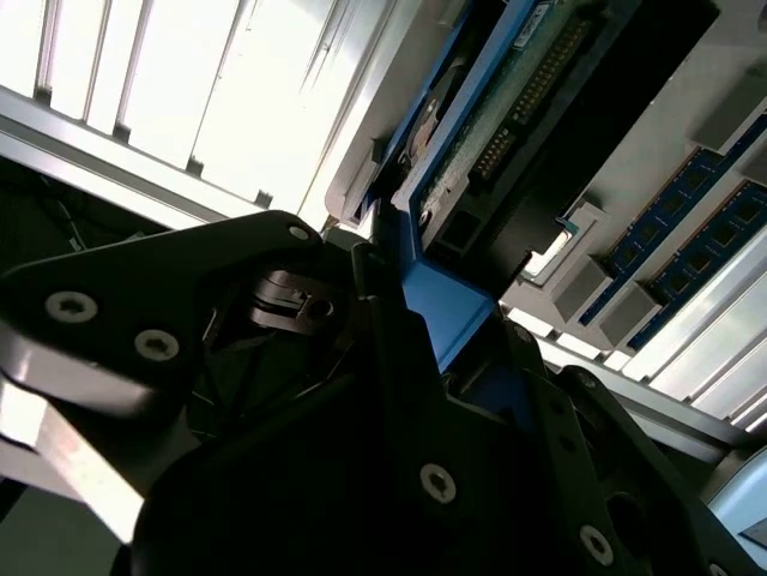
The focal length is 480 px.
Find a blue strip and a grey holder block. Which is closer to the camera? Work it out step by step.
Blue strip: at (707, 167), depth ≈ 22.8 cm
Grey holder block: at (629, 315), depth ≈ 27.5 cm
Depths: 22.8 < 27.5
Closer to the camera: blue strip
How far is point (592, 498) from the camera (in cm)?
7.5
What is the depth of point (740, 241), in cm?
23.7
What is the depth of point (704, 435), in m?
0.353
